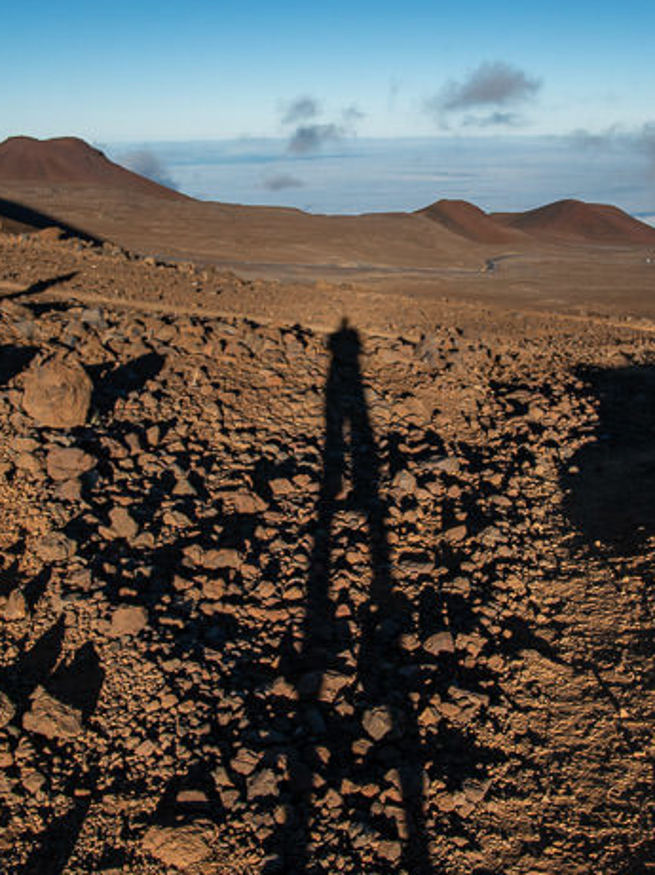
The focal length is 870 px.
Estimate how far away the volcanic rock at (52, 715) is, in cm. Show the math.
Edge pixels: (29, 698), (83, 732)
Real size ≈ 28.1 cm
Apparent size = √((83 - 29)² + (732 - 698)²) = 64 px
Distance from the camera = focal length · real size / apparent size = 870 · 28.1 / 64 = 382.0 cm
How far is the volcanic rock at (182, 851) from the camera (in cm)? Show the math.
Edge pixels: (143, 848), (213, 848)
Real size ≈ 27.0 cm
Apparent size = 213 - 143 = 70 px
Distance from the camera = focal length · real size / apparent size = 870 · 27.0 / 70 = 335.6 cm
